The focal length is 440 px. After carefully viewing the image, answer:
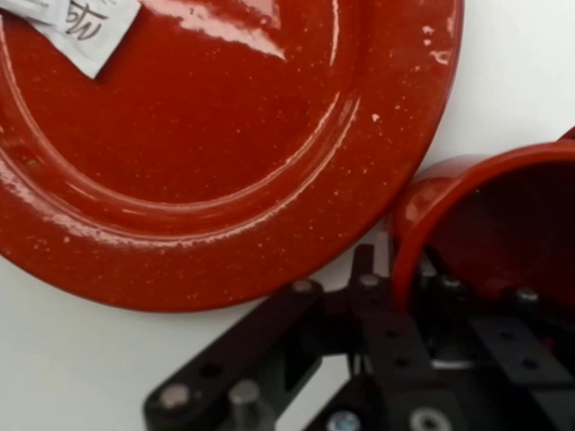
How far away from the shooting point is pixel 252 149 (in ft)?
0.709

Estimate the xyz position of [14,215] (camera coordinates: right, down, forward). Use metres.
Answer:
(-0.132, 0.000, 0.221)

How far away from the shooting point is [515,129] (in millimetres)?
202

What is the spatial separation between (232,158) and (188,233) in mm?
43

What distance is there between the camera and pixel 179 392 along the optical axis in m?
0.088

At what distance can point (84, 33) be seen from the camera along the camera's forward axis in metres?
0.210

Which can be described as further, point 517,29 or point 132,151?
point 132,151

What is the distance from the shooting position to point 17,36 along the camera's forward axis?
0.711ft

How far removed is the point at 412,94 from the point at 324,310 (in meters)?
0.115

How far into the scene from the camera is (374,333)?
0.099m

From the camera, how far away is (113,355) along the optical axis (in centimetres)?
24.7

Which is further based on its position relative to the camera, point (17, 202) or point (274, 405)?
point (17, 202)

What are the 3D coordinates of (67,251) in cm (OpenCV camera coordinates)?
(-10.8, 1.8, 22.3)

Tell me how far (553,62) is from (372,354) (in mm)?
176

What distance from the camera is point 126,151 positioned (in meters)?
0.224

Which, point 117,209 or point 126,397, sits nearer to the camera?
point 117,209

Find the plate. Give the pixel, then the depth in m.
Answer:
(194,132), 0.218 m

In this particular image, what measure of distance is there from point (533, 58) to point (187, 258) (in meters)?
0.187
